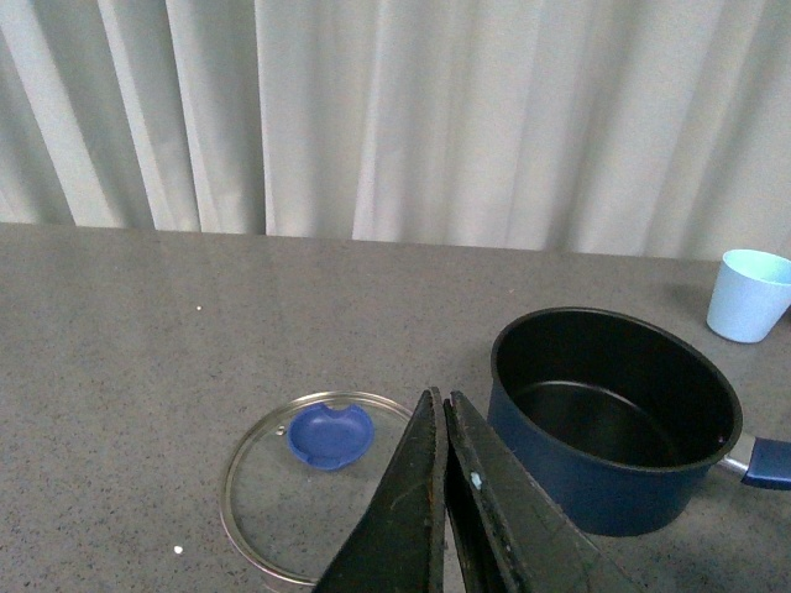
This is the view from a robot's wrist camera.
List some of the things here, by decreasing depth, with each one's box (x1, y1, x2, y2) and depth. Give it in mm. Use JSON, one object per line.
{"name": "light blue cup", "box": [707, 250, 791, 343], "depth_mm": 495}
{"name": "dark blue pot", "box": [488, 308, 742, 536], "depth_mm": 423}
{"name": "glass pot lid", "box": [220, 392, 410, 593], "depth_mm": 339}

